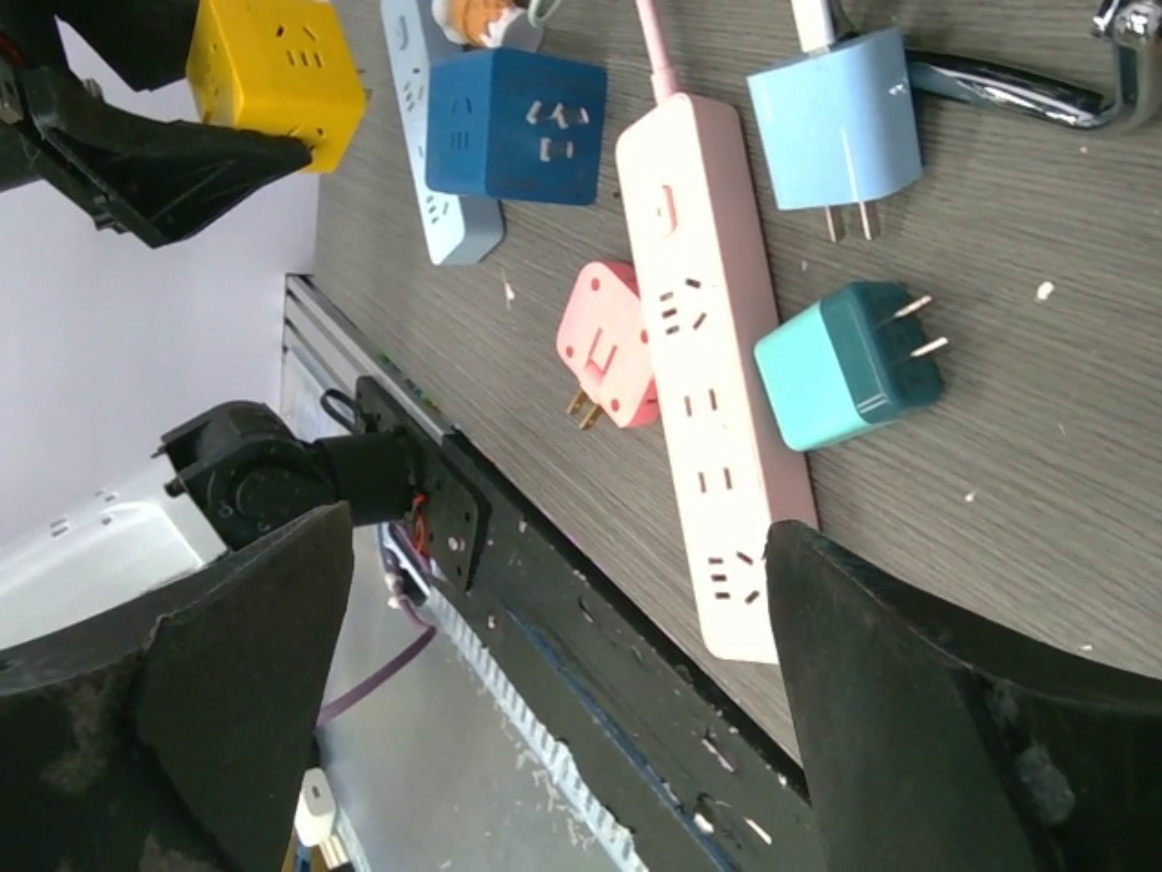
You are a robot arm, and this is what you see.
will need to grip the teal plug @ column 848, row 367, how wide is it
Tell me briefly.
About 2.0 inches across.

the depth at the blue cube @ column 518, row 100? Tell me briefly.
About 12.8 inches from the camera.

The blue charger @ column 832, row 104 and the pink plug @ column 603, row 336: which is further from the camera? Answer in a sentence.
The pink plug, it's more distant.

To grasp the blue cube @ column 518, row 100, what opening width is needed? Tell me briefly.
Around 3.1 inches, I'd say.

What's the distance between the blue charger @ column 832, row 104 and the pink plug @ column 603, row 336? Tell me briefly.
Roughly 5.8 inches.

